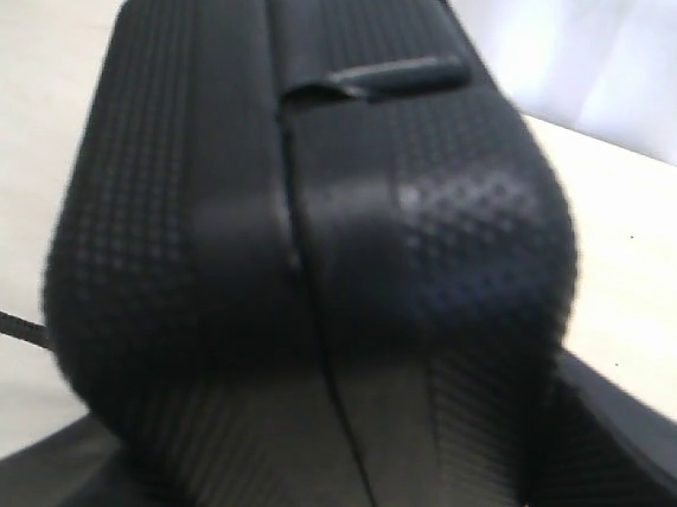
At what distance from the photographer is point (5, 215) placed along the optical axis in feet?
1.056

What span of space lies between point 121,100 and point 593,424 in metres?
0.071

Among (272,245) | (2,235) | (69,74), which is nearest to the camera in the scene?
(272,245)

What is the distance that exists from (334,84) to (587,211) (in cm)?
38.1

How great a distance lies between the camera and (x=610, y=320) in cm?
32.9

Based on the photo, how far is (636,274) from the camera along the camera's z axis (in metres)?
0.359

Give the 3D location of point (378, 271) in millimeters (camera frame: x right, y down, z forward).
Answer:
(4, 2, 54)

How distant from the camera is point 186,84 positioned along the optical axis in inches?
2.44

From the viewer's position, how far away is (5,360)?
0.258 metres

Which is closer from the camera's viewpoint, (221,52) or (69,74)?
(221,52)

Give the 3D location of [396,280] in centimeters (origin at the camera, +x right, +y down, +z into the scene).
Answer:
(0.5, 0.2, 5.4)

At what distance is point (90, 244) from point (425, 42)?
0.040 m

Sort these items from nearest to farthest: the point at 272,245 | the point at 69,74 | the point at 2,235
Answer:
the point at 272,245
the point at 2,235
the point at 69,74

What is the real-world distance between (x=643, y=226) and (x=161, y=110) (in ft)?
1.323

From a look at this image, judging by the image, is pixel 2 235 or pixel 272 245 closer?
pixel 272 245

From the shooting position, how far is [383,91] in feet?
0.200

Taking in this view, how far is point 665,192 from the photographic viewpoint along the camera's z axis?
1.409 feet

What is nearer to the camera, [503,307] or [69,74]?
[503,307]

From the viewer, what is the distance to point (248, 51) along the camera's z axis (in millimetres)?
64

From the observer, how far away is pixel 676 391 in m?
0.299

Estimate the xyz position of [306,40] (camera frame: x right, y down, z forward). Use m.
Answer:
(-0.004, -0.024, 0.064)
